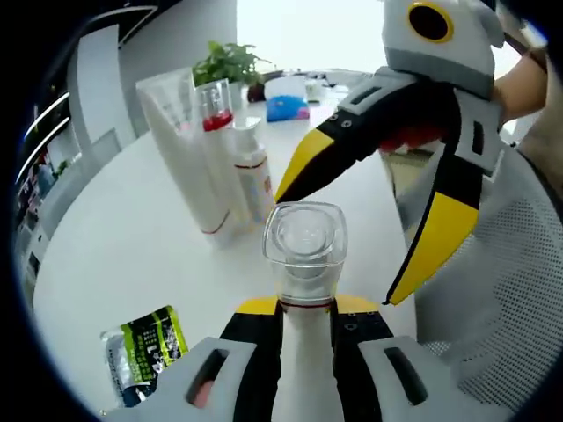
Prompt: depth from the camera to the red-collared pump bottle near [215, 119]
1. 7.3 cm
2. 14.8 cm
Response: 2. 14.8 cm

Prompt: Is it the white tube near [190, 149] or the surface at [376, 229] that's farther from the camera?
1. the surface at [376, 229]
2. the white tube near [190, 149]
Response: 1. the surface at [376, 229]

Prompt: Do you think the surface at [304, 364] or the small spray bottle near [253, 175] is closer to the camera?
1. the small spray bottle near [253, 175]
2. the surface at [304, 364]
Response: 2. the surface at [304, 364]

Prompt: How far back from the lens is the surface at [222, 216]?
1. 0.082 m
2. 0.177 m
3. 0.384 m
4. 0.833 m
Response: 2. 0.177 m

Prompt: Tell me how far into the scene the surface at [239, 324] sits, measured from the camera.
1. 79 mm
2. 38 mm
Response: 1. 79 mm

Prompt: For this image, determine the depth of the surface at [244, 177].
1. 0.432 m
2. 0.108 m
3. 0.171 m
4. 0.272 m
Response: 3. 0.171 m

